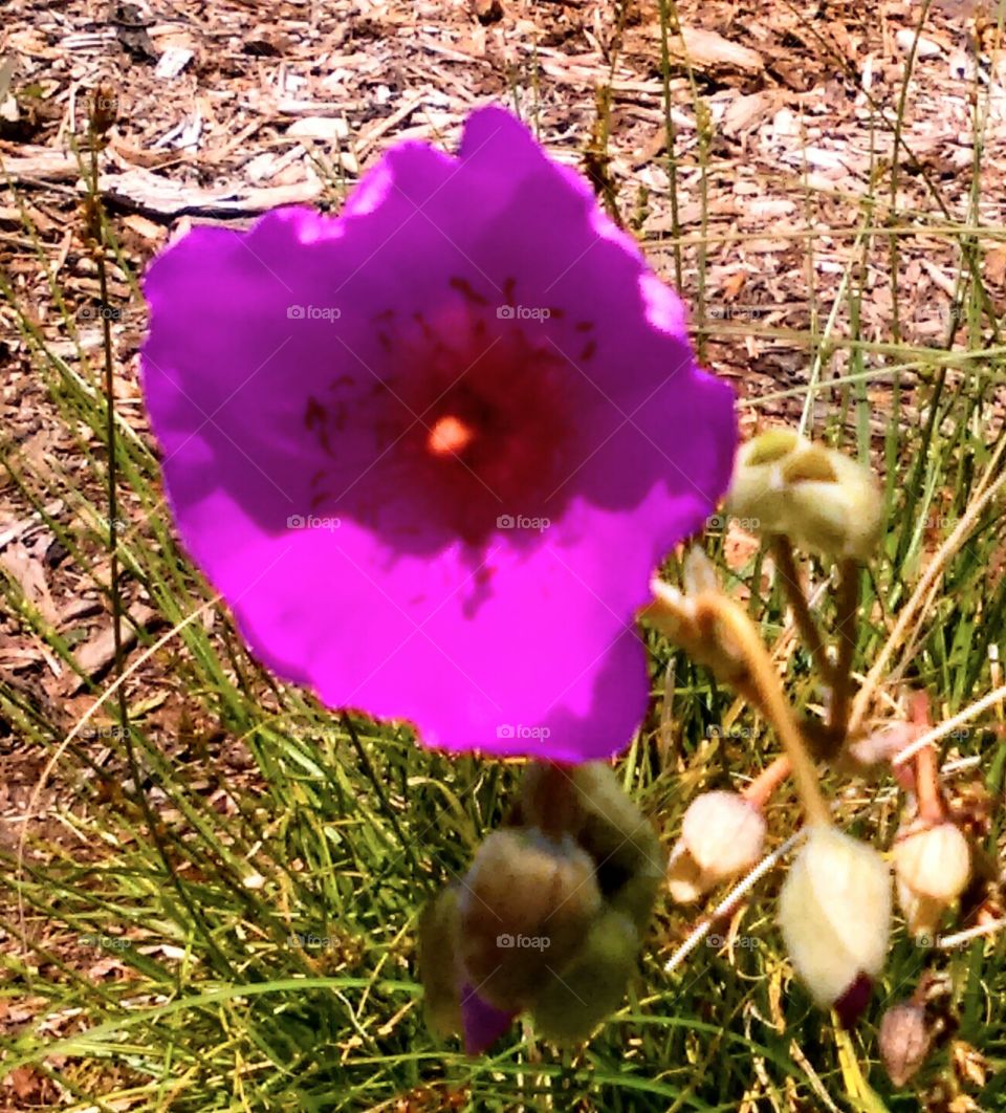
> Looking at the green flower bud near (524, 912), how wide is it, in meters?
0.012 m
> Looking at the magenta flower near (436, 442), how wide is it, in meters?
0.055 m
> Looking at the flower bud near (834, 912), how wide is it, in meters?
0.011 m
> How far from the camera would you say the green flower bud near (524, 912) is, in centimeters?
19.7 cm
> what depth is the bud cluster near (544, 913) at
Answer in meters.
0.197 m
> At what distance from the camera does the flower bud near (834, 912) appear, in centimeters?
20.0 cm
